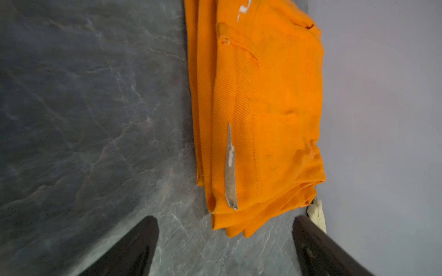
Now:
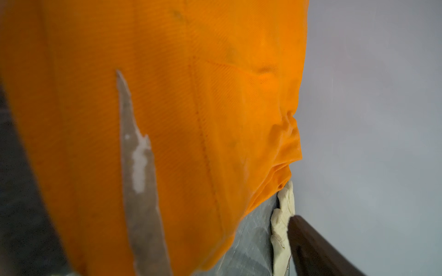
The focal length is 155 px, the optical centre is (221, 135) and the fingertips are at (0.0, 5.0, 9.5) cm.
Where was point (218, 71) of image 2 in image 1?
[263, 118]
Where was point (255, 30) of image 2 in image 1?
[282, 89]
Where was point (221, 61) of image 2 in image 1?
[264, 113]
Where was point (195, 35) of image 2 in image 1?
[255, 105]
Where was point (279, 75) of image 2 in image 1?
[300, 114]
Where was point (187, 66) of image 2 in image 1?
[250, 118]
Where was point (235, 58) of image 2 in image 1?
[271, 109]
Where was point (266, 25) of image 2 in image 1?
[289, 85]
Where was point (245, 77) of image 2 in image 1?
[277, 118]
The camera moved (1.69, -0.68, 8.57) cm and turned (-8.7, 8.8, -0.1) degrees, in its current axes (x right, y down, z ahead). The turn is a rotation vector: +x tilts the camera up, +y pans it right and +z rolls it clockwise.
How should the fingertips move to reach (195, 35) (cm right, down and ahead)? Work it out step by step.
In image 1: (255, 105)
Lens distortion: small
Without the rotation = (255, 105) rotated by (8.7, -8.8, 0.1) degrees = (232, 81)
Shift in y = 81 − 35 = 46 px
Pixels from centre = 81 − 135 = -54 px
Depth = (focal length × move down − pixels from centre × move ahead) ÷ shift = (155 × (-0.68) − (-54) × 8.57) ÷ 46 = (-105.4 − (-462.78)) ÷ 46 = 357.38 ÷ 46 = 7.8 cm
Right of the camera ≈ -1.3 cm
Down from the camera ≈ -4.7 cm
From the fingertips = (right, down, depth) − fingertips = (-1.3, -4.7, 7.8) − (0.0, 5.0, 9.5) = (-1.3, -9.7, -1.7) cm
Is that point where the fingertips would close? no
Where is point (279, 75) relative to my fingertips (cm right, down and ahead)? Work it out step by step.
In image 1: (300, 114)
Lens distortion: small, but non-square pixels can throw off triangulation
Estimated depth ≈ 16.0 cm
Right of the camera ≈ 6.0 cm
Down from the camera ≈ -5.8 cm
From the fingertips = (right, down, depth) − fingertips = (6.0, -5.8, 16.0) − (0.0, 5.0, 9.5) = (6.0, -10.8, 6.5) cm
Is that point where the fingertips would close? no
